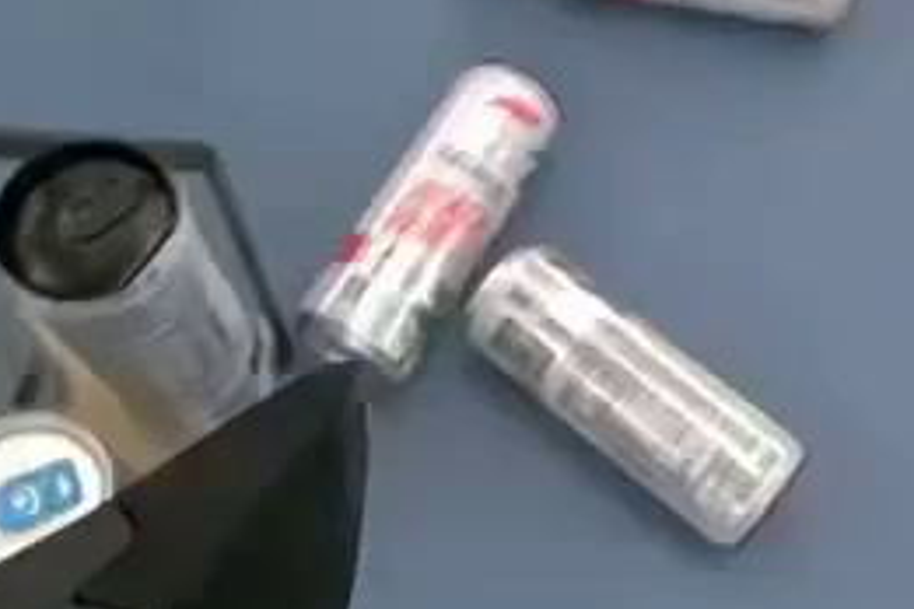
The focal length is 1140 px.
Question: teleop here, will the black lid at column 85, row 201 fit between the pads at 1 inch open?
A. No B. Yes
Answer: A

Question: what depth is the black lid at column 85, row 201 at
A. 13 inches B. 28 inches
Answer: A

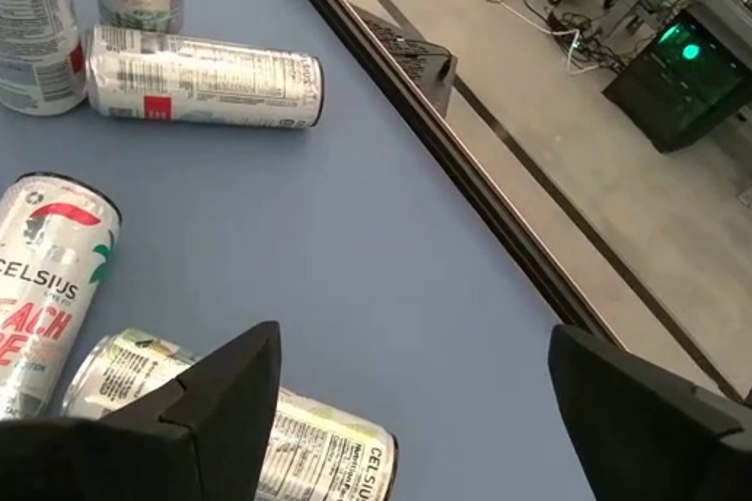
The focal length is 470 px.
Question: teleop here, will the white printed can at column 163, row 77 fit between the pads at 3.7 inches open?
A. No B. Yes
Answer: B

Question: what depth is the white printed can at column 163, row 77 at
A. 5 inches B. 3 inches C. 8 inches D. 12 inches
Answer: D

